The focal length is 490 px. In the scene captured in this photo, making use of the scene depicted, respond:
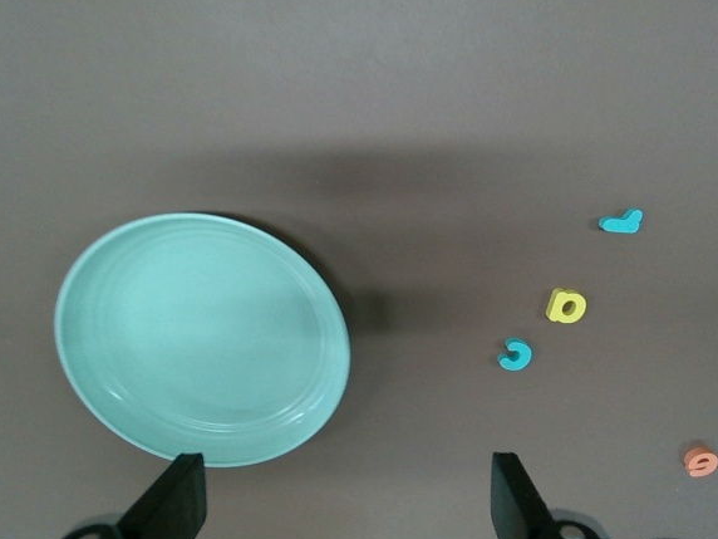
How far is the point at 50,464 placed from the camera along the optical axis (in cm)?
40.3

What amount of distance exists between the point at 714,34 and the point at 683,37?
0.02 metres

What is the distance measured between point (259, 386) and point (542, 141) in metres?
0.27

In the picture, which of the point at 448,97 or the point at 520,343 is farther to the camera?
the point at 520,343

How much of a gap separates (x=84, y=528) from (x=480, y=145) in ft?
0.92

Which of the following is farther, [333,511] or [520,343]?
[333,511]

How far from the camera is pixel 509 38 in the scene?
0.950 ft

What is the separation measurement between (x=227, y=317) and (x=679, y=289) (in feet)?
1.08

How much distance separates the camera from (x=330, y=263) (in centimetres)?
34.0

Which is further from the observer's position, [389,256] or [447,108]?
[389,256]

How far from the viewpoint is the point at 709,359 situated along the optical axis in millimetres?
366

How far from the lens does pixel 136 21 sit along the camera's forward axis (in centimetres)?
28.9

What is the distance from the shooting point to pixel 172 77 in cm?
30.0

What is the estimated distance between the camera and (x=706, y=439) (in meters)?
0.39

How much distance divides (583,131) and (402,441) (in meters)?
0.27

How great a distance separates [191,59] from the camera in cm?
29.6

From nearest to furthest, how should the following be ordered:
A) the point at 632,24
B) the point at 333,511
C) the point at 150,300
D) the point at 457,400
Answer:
the point at 632,24 → the point at 150,300 → the point at 457,400 → the point at 333,511

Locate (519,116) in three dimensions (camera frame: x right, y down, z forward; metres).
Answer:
(0.102, -0.097, 0.305)

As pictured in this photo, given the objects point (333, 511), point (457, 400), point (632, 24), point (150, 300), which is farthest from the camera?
point (333, 511)

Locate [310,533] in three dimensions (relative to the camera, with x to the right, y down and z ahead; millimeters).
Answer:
(-43, 236, 430)

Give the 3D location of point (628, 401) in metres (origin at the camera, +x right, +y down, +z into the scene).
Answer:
(0.218, 0.107, 0.380)

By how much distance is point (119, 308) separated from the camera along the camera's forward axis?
346mm

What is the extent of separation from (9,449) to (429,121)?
1.356 ft
